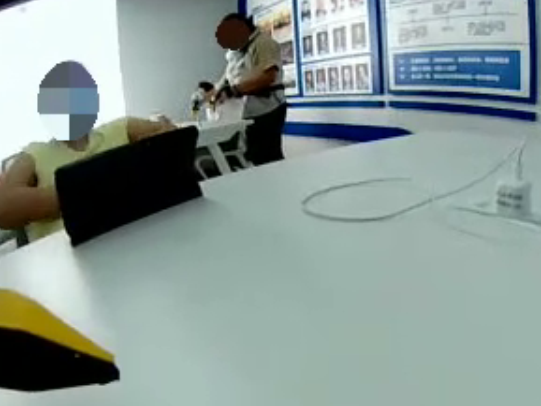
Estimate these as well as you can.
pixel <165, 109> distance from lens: 4.512m
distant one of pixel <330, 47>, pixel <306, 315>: pixel <330, 47>
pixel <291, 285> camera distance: 0.309m
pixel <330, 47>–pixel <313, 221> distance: 3.262m
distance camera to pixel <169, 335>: 0.267m
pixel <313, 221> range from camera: 0.448m
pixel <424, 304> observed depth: 0.251m
